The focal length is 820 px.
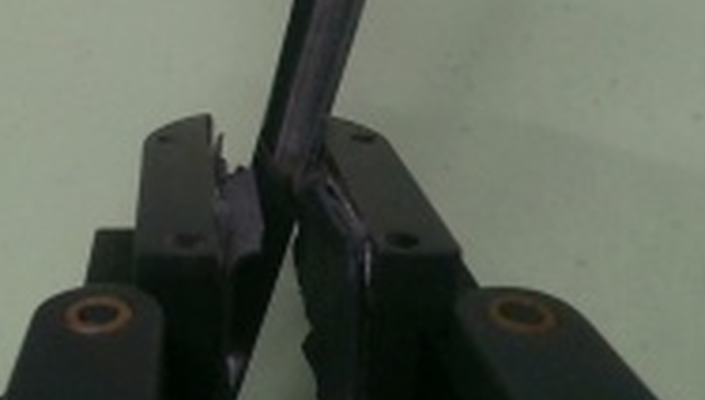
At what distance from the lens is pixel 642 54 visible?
0.122m

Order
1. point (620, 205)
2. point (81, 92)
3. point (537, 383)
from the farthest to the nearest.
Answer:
point (81, 92)
point (620, 205)
point (537, 383)

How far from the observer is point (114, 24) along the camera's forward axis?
5.65 inches

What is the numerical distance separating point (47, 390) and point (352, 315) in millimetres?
31

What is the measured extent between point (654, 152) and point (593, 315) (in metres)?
0.023

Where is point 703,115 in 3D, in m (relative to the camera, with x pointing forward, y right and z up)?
(0.118, 0.045, 0.012)

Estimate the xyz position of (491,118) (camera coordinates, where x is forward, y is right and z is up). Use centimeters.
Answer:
(12.4, 1.9, 1.2)

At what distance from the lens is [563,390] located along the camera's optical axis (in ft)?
0.222

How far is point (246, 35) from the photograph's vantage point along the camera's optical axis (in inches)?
5.38

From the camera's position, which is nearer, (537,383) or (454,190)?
(537,383)

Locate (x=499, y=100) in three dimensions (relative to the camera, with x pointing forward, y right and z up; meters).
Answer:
(0.124, 0.021, 0.015)

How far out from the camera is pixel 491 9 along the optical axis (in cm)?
12.9

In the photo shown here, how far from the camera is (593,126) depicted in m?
0.121

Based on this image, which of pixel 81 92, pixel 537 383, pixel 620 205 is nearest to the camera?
pixel 537 383

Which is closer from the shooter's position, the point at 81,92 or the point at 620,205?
the point at 620,205

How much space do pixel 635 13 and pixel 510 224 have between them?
0.035 meters

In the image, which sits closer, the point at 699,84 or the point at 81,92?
the point at 699,84

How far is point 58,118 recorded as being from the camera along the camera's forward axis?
0.461 feet

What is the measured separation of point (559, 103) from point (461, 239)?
0.024m

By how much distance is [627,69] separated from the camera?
0.400ft

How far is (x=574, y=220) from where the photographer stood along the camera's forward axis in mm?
118

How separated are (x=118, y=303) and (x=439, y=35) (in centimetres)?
7.5

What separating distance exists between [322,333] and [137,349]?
0.089 feet
